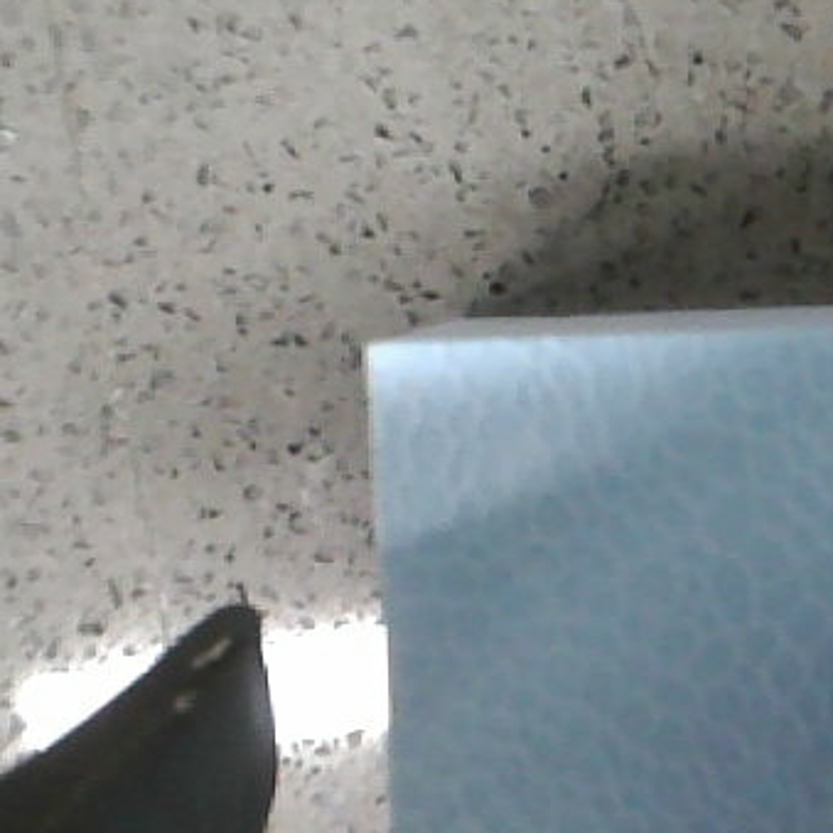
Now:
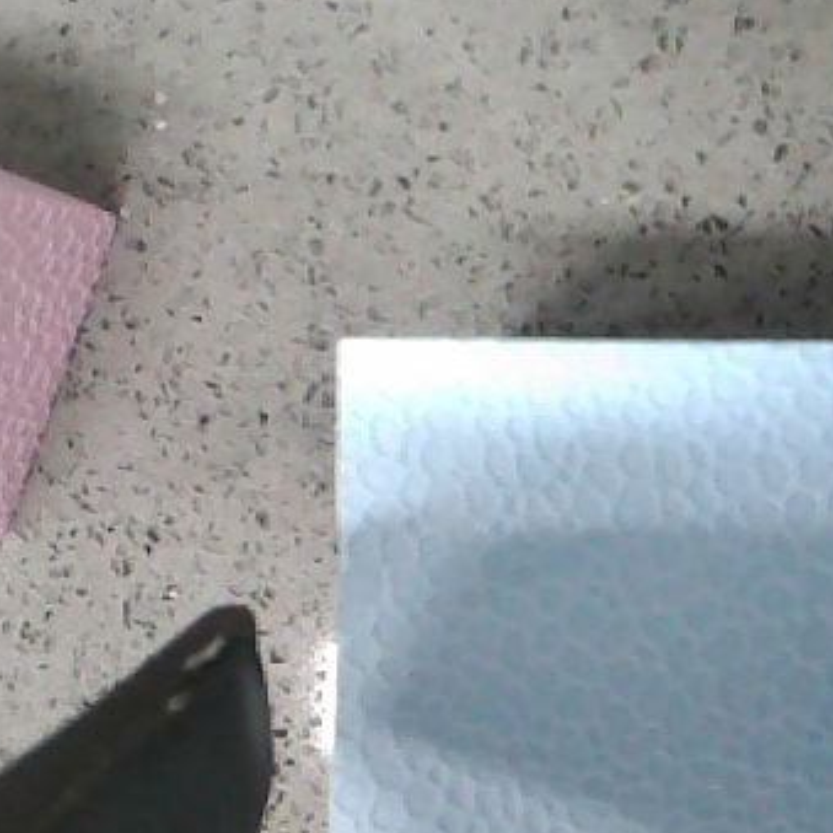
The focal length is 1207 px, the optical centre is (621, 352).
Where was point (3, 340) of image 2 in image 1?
out of view
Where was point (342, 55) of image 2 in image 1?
out of view
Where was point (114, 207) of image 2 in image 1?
out of view
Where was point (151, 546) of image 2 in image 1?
out of view
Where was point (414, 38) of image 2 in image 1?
out of view
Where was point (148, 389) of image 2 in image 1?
out of view
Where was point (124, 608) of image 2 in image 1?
out of view
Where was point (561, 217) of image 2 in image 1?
out of view
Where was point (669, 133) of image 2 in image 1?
out of view
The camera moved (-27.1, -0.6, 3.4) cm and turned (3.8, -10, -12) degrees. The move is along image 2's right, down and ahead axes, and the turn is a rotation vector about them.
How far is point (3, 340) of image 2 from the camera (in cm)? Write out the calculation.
Same point in image 1: out of view, so can't triangulate
Estimated depth ≈ 19.0 cm
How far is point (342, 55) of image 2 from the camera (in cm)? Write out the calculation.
Same point in image 1: out of view, so can't triangulate
Estimated depth ≈ 20.2 cm
